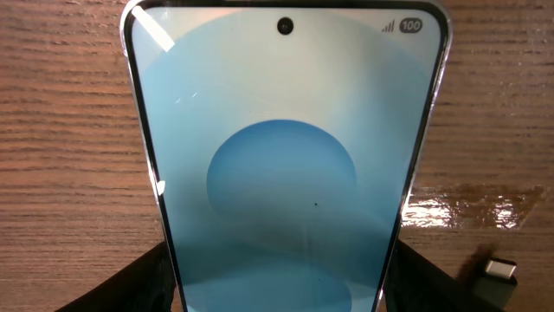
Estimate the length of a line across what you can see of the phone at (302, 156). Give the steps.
True size ≈ 7.2 cm
Edges: (147, 156), (417, 156)
Size in pixels = 417 − 147 = 270 px
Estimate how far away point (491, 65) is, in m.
0.07
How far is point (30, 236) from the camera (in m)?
0.10
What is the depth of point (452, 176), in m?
0.09
